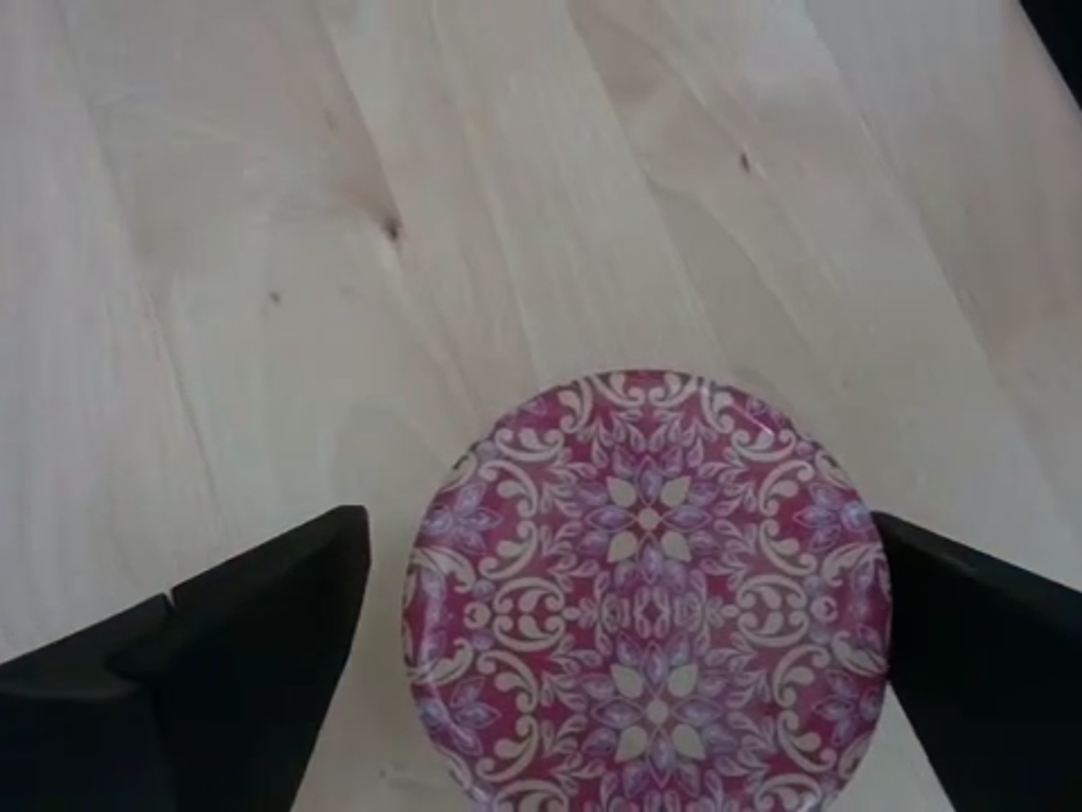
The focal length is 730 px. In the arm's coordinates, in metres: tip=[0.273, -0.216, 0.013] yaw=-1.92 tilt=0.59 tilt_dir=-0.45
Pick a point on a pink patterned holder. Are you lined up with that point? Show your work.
Pink patterned holder: at (645, 589)
Spot straight below the gripper: (606, 541)
Error right in the image ≈ 0.001 m
Error up in the image ≈ -0.007 m
Image right, in the arm's axes = (cos(yaw), sin(yaw)) = (cos(-1.92), sin(-1.92)) = (-0.342, -0.940)
Image up, in the arm's axes = (-sin(yaw), cos(yaw)) = (0.940, -0.342)
Move = error right · image right + error up · image up = 0.001 · (-0.342, -0.940) + (-0.007) · (0.940, -0.342) = (-0.007, 0.001) m
Target = tip + move = (0.273, -0.216) + (-0.007, 0.001) = (0.266, -0.215) m
Distance to move = √((-0.007)² + 0.001²) = 0.007 m
Lined up (within 0.02 m)? 0.007 < 0.02, so yes
